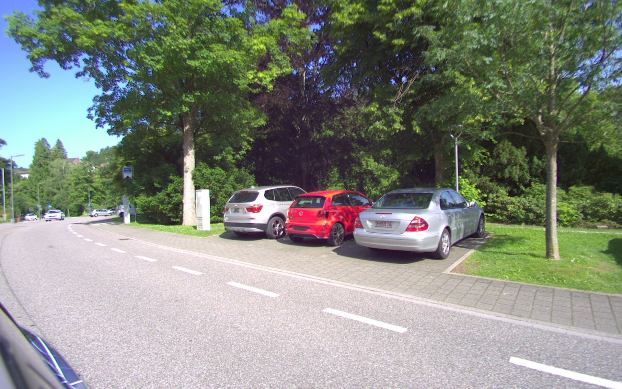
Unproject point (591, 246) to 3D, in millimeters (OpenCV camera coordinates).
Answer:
(6302, 1132, 7149)

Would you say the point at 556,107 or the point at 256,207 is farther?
the point at 256,207

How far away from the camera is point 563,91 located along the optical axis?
5148 millimetres

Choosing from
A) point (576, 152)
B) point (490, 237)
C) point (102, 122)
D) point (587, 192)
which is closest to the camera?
point (490, 237)

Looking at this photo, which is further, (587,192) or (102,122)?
(102,122)

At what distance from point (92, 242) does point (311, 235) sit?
845 cm

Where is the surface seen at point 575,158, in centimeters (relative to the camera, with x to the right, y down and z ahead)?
(1403, -176, 1682)

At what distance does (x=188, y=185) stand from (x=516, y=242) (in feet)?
49.4

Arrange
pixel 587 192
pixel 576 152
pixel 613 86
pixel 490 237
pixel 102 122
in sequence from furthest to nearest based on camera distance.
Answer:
pixel 102 122 → pixel 576 152 → pixel 587 192 → pixel 490 237 → pixel 613 86

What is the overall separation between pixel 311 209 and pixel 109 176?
3187cm

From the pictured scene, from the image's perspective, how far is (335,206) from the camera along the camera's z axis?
8.67 meters

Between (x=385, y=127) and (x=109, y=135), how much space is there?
1776 cm

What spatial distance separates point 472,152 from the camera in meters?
15.8

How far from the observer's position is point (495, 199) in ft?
53.4

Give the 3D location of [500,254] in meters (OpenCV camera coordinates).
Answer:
(4.09, 1.24, 6.80)

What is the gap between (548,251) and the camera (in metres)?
6.59

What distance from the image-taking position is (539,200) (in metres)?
15.7

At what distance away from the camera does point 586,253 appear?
6.51m

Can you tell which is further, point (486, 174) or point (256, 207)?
point (486, 174)

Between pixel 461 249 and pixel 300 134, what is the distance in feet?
91.6

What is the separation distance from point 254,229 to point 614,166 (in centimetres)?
1925

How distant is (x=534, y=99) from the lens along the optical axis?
5.78 m

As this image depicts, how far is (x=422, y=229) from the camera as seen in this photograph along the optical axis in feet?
19.9
